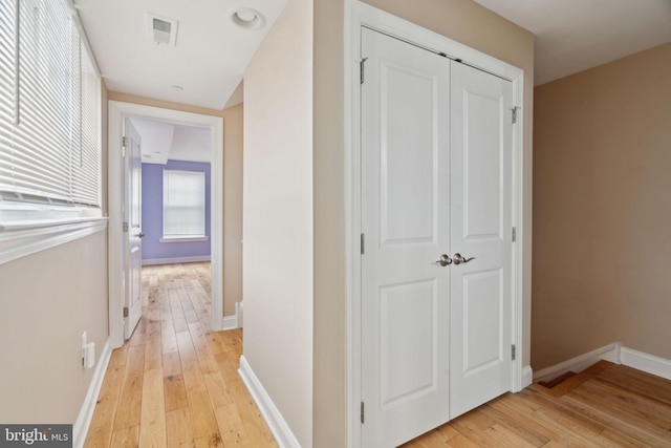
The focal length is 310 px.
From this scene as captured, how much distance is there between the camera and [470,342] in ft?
6.25

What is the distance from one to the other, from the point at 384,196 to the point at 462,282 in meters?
0.78

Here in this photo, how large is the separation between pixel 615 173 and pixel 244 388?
3462mm

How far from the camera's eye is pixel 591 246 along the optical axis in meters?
2.85

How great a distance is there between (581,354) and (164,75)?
4.39 m

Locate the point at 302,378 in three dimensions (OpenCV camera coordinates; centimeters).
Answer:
(-15, 71, 145)

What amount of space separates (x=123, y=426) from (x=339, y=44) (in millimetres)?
2352

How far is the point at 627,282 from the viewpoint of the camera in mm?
2648

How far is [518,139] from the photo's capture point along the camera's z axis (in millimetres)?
2113

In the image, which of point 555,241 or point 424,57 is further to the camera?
point 555,241

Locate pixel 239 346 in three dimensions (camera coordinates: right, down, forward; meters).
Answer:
(-0.89, 1.13, 2.89)

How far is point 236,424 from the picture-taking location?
1811 millimetres

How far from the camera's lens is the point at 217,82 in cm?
266

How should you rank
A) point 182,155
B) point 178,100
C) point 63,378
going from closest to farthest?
point 63,378 < point 178,100 < point 182,155

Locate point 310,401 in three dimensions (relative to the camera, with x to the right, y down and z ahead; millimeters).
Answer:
(-108, 777, 1374)

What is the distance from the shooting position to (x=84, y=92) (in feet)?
6.66

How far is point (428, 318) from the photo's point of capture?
5.64ft

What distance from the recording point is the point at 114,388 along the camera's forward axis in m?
2.18

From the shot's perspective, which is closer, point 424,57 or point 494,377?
point 424,57

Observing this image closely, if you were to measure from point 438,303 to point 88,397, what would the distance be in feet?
7.03

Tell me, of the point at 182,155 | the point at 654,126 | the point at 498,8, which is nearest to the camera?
the point at 498,8

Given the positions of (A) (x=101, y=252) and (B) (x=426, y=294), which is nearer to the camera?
(B) (x=426, y=294)

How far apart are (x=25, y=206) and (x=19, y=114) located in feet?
0.99
